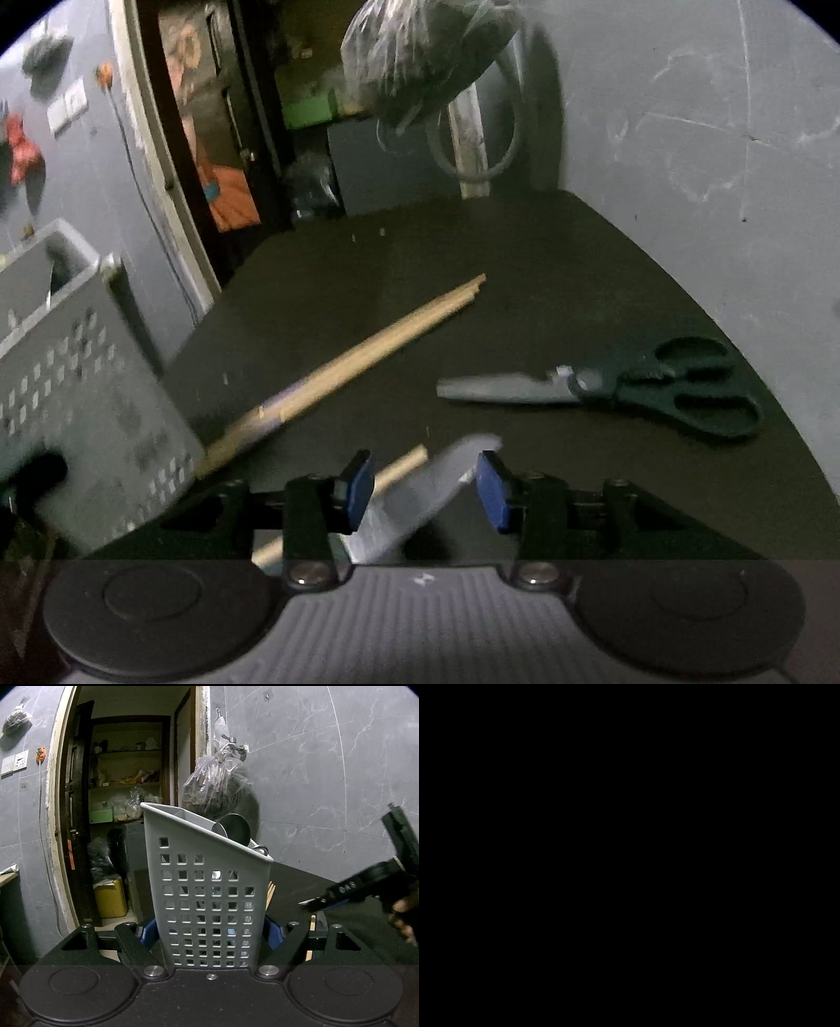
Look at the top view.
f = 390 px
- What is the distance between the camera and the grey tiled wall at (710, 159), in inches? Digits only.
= 7.7
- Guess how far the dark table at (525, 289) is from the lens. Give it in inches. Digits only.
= 12.1
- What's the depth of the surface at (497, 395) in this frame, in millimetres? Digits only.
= 212
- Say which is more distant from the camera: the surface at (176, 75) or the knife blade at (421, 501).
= surface at (176, 75)
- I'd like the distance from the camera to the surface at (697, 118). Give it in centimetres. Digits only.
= 19.0
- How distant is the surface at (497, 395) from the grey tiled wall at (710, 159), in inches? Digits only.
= 9.2
